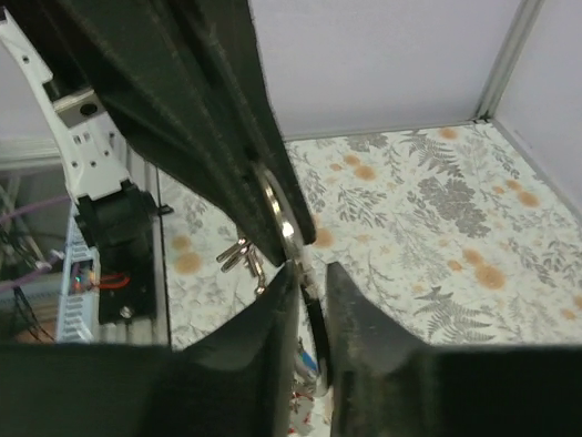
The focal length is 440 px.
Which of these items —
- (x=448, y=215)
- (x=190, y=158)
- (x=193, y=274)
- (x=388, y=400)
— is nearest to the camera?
(x=388, y=400)

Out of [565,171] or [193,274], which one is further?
[565,171]

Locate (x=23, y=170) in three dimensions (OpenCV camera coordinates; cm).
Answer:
(-45.9, -8.3, 76.7)

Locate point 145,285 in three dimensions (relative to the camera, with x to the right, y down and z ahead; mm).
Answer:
(-193, 89, 591)

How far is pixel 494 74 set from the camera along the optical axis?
2.978ft

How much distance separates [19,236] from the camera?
0.67 m

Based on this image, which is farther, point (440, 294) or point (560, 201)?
point (560, 201)

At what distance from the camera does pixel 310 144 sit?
2.733 feet

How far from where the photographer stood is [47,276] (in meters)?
0.62

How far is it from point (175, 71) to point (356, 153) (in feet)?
2.40

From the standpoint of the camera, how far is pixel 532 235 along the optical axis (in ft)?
2.32

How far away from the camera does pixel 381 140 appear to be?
0.86m

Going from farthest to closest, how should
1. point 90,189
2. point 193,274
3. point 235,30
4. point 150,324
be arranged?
point 193,274 > point 150,324 > point 90,189 > point 235,30

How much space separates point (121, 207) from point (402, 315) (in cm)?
38.7

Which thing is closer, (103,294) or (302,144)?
(103,294)

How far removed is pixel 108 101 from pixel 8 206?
70.5cm

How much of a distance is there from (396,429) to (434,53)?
0.93 meters

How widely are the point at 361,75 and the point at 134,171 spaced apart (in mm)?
464

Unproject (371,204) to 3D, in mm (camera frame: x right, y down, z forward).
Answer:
(138, -24, 733)

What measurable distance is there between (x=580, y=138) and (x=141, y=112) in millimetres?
845

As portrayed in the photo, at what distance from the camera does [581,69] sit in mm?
730

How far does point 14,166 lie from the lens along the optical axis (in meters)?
0.76

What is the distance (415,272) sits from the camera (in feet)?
2.11
